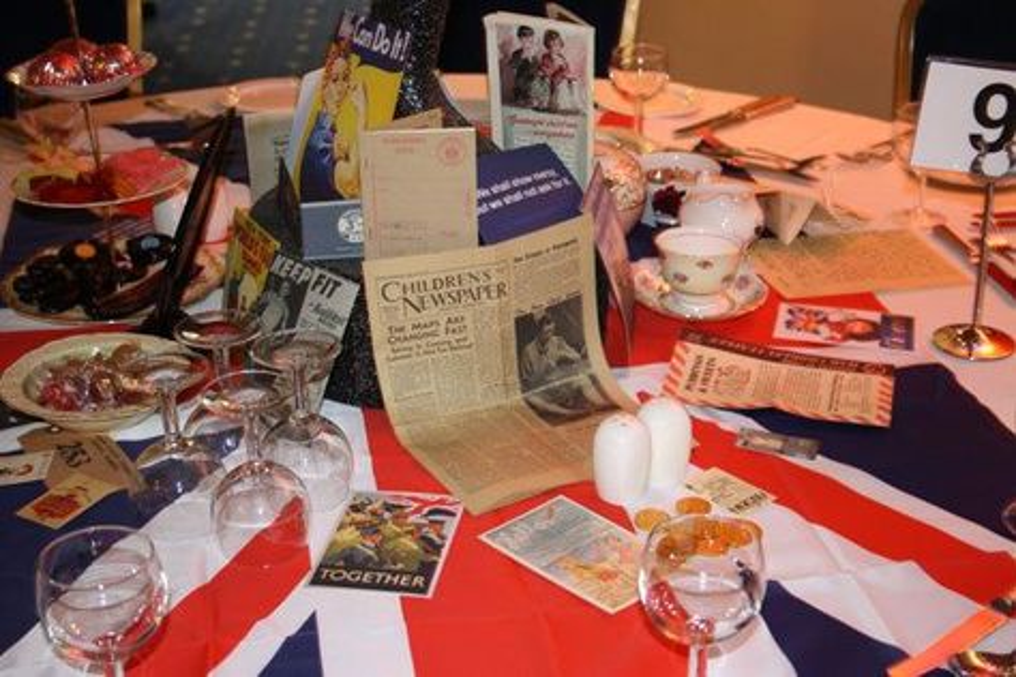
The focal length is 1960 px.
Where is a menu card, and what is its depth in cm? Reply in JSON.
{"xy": [779, 380], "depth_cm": 182.9}
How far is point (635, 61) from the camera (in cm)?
241.8
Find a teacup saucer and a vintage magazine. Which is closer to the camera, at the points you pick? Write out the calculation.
Teacup saucer: pixel (682, 309), depth ≈ 196.1 cm
Vintage magazine: pixel (494, 363), depth ≈ 177.0 cm
Comparison: 177.0 < 196.1
Answer: vintage magazine
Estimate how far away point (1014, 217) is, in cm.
216.9
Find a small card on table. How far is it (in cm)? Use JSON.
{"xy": [573, 551], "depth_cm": 158.6}
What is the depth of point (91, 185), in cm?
206.7
